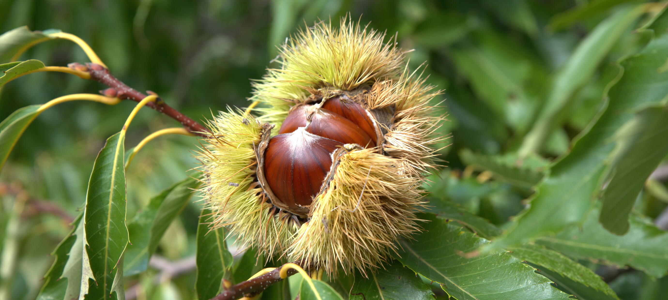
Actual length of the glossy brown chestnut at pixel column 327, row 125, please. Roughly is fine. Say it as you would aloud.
One inch.
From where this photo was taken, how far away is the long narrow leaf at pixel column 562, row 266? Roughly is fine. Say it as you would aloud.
Six inches.
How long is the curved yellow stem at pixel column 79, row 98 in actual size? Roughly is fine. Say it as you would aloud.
One inch.
